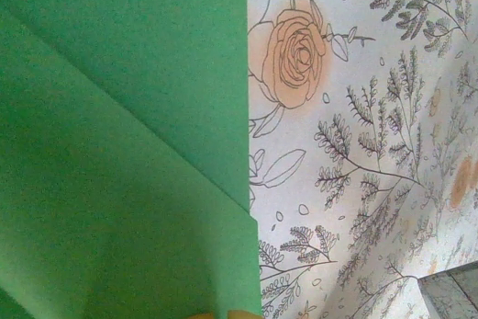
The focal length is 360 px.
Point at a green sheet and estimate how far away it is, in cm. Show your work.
Pixel: (65, 199)
Opposite edges: (0, 286), (139, 122)
Span in the image = sqrt((139 - 0)**2 + (286 - 122)**2) = 215 px
True span ~ 3.6 cm
Distance = focal length * true span / span in the image = 360 * 3.6 / 215 = 6.0 cm
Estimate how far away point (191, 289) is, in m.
0.08
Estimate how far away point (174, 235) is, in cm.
7.7
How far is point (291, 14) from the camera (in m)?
0.09
